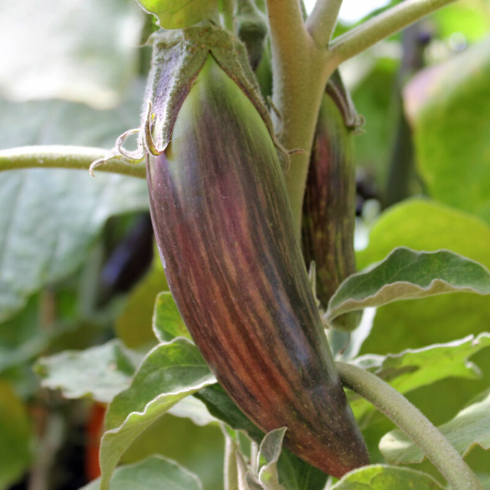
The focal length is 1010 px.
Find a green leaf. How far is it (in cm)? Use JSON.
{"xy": [89, 372], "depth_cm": 52.8}
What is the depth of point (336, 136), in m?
0.440
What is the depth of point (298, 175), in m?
0.425
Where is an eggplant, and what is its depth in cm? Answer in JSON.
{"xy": [241, 261], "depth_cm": 36.9}
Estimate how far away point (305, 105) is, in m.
0.418
